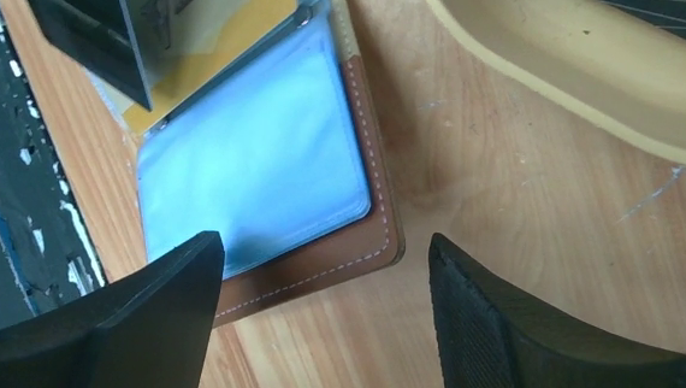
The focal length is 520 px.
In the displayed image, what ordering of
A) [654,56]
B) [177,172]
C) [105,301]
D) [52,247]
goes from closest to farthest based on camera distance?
[105,301]
[654,56]
[177,172]
[52,247]

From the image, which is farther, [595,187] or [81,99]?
[81,99]

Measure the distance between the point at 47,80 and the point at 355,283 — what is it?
0.536 feet

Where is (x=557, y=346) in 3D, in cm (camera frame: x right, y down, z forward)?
(2.9, 2.0, 7.0)

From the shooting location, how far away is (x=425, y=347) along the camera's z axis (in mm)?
177

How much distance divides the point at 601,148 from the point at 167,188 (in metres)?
0.13

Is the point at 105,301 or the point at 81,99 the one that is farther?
the point at 81,99

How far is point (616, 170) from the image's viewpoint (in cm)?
13.5

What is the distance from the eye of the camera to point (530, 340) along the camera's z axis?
7.3 centimetres

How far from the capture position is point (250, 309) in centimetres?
14.9

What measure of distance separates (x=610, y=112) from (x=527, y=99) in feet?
0.15

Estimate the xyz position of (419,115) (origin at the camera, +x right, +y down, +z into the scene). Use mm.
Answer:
(23, -24, 154)

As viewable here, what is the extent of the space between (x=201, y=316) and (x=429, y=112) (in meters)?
0.09

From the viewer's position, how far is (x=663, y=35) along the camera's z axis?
0.12 m

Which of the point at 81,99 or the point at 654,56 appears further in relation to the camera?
the point at 81,99

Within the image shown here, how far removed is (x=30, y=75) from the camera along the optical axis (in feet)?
0.75

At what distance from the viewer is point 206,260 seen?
5.28 inches

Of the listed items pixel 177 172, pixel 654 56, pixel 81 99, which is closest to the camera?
pixel 654 56

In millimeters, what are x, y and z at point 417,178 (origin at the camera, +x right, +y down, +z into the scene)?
(23, -5, 160)

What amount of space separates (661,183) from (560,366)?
0.09 metres

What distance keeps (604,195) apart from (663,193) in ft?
0.04

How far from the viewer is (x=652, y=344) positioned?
0.14 metres

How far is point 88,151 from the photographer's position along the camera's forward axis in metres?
0.23
